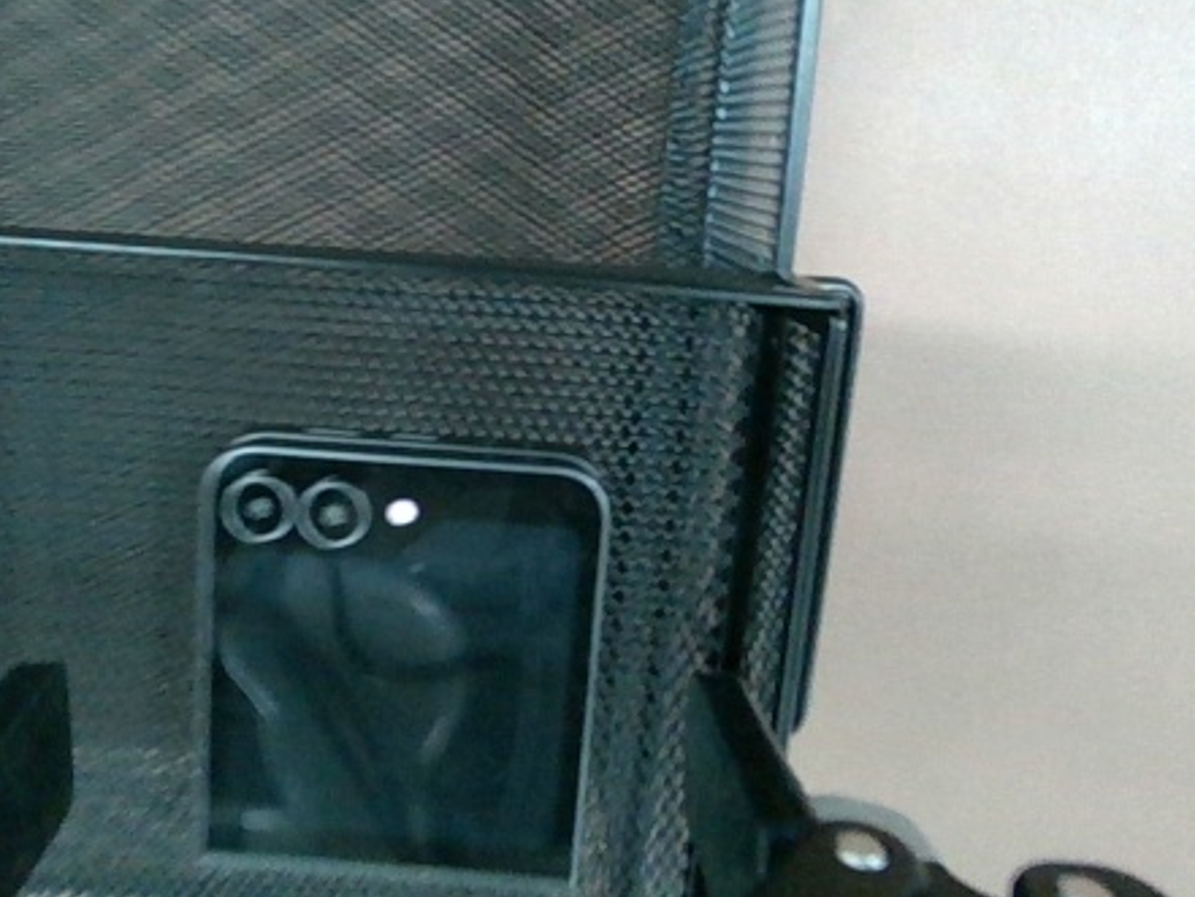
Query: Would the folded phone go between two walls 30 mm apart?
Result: No.
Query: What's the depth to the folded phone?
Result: 188 mm.
